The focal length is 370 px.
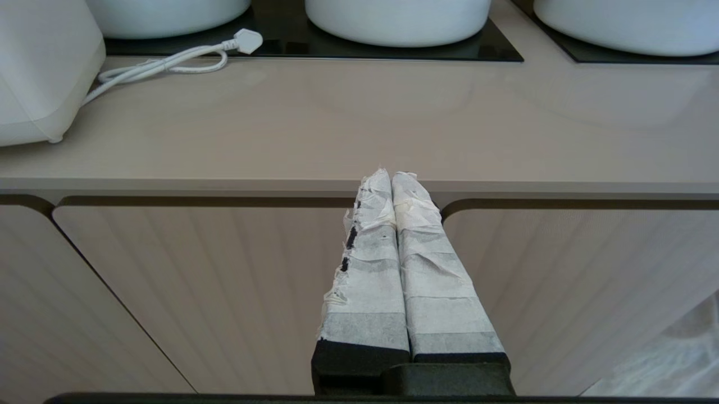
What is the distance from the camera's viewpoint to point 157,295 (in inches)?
19.87

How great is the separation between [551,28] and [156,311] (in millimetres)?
812

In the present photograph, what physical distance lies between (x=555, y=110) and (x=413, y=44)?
0.760 ft

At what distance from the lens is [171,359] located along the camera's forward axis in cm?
65.8

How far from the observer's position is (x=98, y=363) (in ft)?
2.19

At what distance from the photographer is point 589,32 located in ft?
1.97

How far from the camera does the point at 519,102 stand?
0.48m

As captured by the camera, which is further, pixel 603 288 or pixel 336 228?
pixel 603 288

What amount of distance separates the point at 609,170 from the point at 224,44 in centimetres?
51.1

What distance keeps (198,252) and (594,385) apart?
871 mm

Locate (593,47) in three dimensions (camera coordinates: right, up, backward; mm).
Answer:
(381, 259, -609)

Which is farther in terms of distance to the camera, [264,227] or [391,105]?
[391,105]

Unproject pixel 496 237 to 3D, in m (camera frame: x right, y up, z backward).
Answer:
(0.153, -0.037, -0.422)

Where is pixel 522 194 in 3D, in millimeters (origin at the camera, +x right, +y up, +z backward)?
(167, 10, -385)

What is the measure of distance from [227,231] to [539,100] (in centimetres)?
42.3

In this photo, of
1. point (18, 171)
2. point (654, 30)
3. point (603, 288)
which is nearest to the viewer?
point (18, 171)

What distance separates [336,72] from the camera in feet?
1.73

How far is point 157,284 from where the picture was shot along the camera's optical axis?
48.6cm

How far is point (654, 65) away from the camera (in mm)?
572

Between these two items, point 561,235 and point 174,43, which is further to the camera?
point 174,43

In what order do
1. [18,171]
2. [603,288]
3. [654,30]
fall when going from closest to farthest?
[18,171] < [603,288] < [654,30]

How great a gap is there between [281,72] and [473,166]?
0.31 meters

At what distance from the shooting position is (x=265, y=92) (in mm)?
481
